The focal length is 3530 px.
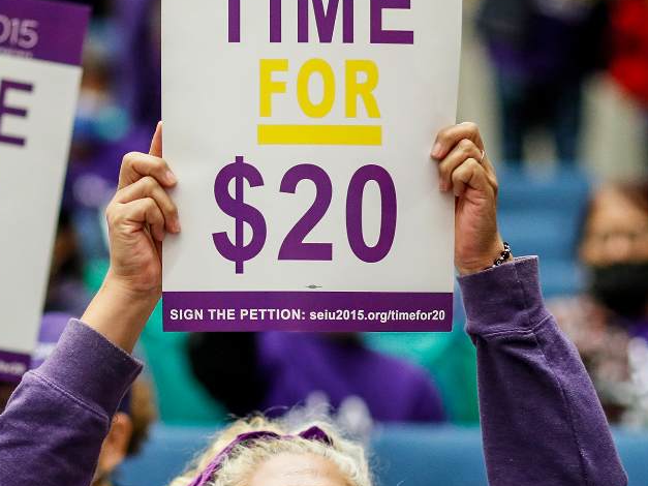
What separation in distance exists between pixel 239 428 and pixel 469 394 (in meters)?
4.40

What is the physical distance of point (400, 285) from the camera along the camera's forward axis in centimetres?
434

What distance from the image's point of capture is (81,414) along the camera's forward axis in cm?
405

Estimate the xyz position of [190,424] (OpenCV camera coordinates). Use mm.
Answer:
(-351, 478, 9290)

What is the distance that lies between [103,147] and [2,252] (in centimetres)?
769

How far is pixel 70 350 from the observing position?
4110 millimetres

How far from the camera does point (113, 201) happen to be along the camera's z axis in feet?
14.2

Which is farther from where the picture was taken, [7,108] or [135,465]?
[135,465]

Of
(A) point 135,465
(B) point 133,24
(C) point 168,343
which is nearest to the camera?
(A) point 135,465

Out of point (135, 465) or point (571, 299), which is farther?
point (571, 299)

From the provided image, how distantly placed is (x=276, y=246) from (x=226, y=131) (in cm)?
15

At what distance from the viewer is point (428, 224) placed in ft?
14.3

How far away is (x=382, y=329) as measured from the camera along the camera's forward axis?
14.3 ft

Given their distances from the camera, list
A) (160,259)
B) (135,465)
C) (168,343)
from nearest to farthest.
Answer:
(160,259), (135,465), (168,343)

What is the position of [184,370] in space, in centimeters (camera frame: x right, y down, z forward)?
(-37, 34, 940)

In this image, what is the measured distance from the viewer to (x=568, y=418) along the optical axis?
429 cm

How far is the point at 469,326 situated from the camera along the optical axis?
4288 mm

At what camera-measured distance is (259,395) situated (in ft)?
27.7

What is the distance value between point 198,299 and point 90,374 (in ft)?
0.85

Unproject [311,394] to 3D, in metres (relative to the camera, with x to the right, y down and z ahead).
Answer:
(-0.03, 0.36, 8.28)

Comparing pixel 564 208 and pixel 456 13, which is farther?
pixel 564 208

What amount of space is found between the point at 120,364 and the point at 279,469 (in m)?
0.55

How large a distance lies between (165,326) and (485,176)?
0.45 meters
